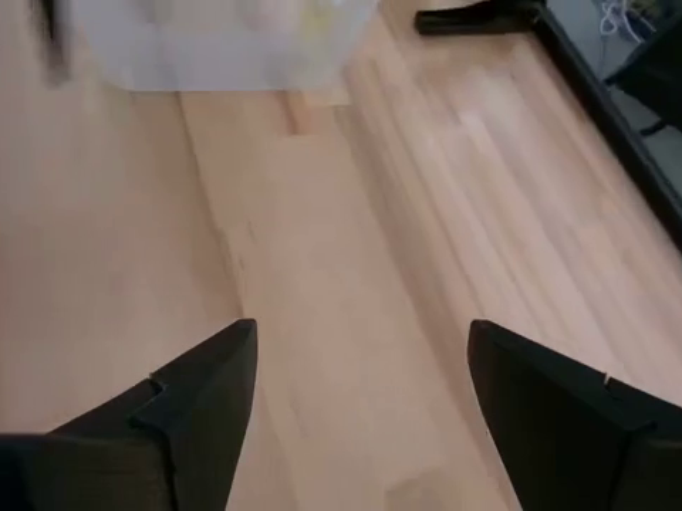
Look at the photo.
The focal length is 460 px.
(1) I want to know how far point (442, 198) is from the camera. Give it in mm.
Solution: ~360 millimetres
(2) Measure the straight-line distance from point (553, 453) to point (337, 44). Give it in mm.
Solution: ~320 millimetres
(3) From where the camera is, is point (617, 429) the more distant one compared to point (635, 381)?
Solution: Nope
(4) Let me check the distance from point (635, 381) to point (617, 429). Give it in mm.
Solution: ~336 millimetres
